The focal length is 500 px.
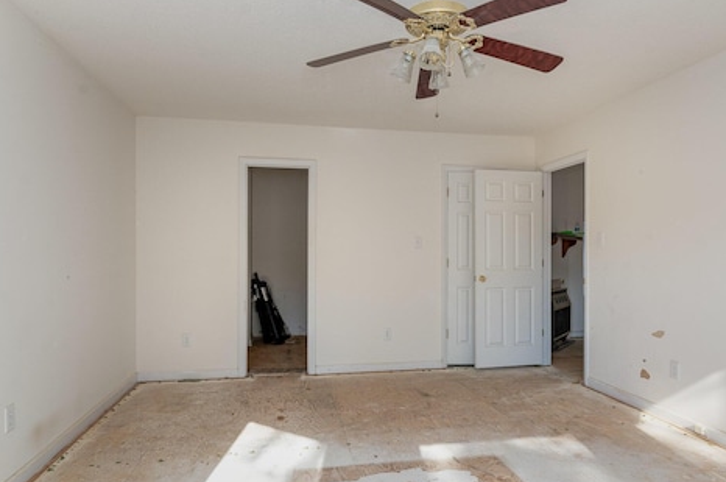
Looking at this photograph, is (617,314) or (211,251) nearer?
(617,314)

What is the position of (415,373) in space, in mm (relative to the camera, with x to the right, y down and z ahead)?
(521, 1299, 4908)

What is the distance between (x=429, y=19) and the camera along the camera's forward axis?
2.06 metres

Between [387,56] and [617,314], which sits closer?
[387,56]

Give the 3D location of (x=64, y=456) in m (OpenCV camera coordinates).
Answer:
(-1.73, 1.25, 3.04)

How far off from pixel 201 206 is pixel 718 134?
13.6 feet

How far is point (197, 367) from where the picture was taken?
4.78m

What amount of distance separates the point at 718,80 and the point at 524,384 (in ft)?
9.20

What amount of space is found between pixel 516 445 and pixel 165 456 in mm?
2087

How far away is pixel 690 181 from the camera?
10.5ft

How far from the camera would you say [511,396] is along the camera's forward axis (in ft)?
13.3

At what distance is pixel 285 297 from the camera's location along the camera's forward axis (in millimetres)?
7106

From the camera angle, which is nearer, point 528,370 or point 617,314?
point 617,314

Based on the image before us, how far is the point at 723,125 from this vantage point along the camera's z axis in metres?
2.96

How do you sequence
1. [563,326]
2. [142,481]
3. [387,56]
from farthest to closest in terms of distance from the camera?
[563,326] > [387,56] > [142,481]

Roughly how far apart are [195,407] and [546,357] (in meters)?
3.40

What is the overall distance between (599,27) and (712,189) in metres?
1.28

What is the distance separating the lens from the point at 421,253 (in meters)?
5.11

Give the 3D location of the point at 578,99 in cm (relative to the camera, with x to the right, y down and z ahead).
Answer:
(174, -114, 396)

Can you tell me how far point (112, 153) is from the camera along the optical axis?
4139mm

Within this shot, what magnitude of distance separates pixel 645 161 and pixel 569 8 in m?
1.65

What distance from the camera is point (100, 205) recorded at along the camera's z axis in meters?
3.86

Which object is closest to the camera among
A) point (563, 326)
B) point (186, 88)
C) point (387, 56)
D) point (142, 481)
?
point (142, 481)
